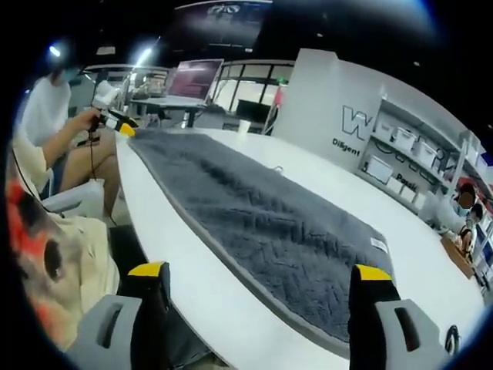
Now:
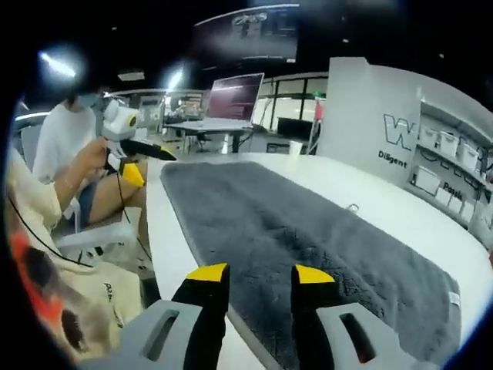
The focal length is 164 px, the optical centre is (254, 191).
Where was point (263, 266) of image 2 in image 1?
[195, 188]
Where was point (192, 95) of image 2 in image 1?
[158, 73]
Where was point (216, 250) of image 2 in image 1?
[166, 180]
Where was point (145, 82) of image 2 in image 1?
[115, 57]
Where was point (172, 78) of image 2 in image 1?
[142, 55]
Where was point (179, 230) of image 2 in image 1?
[142, 171]
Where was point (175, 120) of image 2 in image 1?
[140, 96]
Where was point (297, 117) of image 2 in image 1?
[257, 101]
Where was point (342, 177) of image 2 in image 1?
[283, 152]
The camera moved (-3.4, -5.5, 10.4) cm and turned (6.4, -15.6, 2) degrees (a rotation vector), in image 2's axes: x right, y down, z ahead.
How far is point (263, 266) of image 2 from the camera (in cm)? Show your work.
Match in image 1: (195, 188)
Lens distortion: too large to triangulate
Estimated depth: about 16.5 cm
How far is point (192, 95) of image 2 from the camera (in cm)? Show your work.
Match in image 1: (158, 73)
Lens distortion: too large to triangulate
Estimated depth: about 468.1 cm
